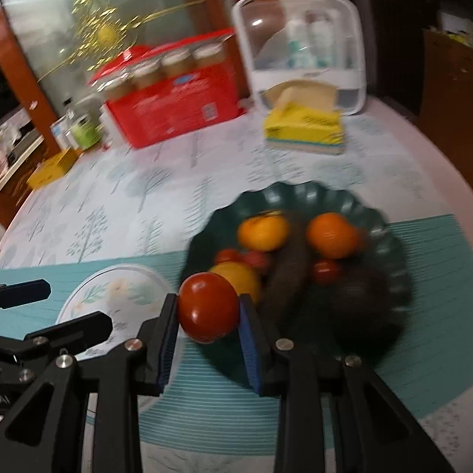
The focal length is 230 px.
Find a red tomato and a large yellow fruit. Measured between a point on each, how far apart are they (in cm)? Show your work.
Red tomato: pixel (207, 304), depth: about 10.4 cm
Large yellow fruit: pixel (239, 275), depth: about 19.1 cm
Gap in the image plane: about 2.7 cm
Depth gap = 19.1 - 10.4 = 8.7 cm
Straight-line distance = sqrt(gap in the image plane^2 + depth gap^2) = sqrt(2.7^2 + 8.7^2) = 9.1 cm
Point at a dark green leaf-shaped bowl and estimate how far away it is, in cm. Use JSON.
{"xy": [307, 325], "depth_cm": 18.7}
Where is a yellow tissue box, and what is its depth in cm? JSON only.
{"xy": [57, 166], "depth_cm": 57.1}
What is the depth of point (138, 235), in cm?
33.0
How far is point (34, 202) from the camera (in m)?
0.565
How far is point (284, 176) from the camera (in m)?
0.324
